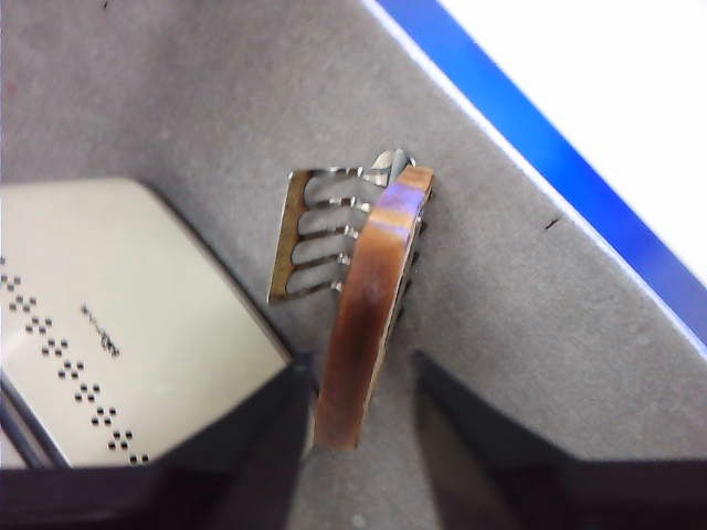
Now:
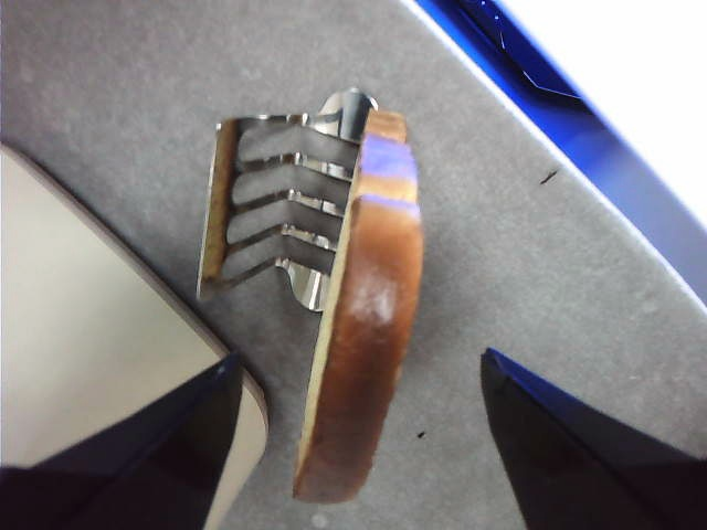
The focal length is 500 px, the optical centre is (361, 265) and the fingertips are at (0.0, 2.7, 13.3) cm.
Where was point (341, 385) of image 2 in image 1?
[342, 346]
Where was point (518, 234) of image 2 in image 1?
[527, 270]
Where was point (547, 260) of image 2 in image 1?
[552, 293]
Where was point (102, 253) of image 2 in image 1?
[204, 268]
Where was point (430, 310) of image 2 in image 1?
[454, 333]
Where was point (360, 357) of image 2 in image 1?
[354, 326]
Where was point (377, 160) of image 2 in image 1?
[390, 200]
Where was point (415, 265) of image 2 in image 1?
[397, 268]
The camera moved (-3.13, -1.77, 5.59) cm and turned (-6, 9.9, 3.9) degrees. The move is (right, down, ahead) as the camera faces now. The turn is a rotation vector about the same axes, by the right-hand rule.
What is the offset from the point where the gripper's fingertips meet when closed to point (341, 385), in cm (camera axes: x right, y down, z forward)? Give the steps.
Same point in image 1: (342, 346)
Lens distortion: small
Without the rotation = (342, 346) rotated by (6, -9.9, -3.9) degrees = (259, 298)
Parallax in y = 298 - 385 = -87 px
Pixels from centre = 298 - 265 = 33 px
Depth = (focal length * move down - pixels from centre * move ahead) / parallax = (500 * (-1.77) - 33 * 5.59) / (-87) = (-885 - 184.47) / (-87) = -1069.47 / (-87) = 12.3 cm
Right of the camera = (x - centre x) * depth / focal length = (341 - 361) * 12.3 / 500 = -0.5 cm
Down from the camera = (y - centre y) * depth / focal length = (385 - 265) * 12.3 / 500 = 3.0 cm
Offset = (right, down, depth) - fingertips = (-0.5, 3.0, 12.3) - (0.0, 2.7, 13.3) = (-0.5, 0.3, -1.0) cm
Between the fingers? yes
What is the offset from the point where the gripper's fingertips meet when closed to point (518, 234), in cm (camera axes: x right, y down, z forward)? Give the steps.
Same point in image 1: (527, 270)
Lens distortion: small
Without the rotation = (527, 270) rotated by (6, -9.9, -3.9) degrees = (434, 210)
Parallax in x = 434 - 518 = -84 px
Pixels from centre = 434 - 361 = 73 px
Depth = (focal length * move right - pixels from centre * move ahead) / parallax = (500 * (-3.13) - 73 * 5.59) / (-84) = (-1565 - 408.07) / (-84) = -1973.07 / (-84) = 23.5 cm
Right of the camera = (x - centre x) * depth / focal length = (518 - 361) * 23.5 / 500 = 7.4 cm
Down from the camera = (y - centre y) * depth / focal length = (234 - 265) * 23.5 / 500 = -1.5 cm
Offset = (right, down, depth) - fingertips = (7.4, -1.5, 23.5) - (0.0, 2.7, 13.3) = (7.4, -4.2, 10.2) cm
Between the fingers? no
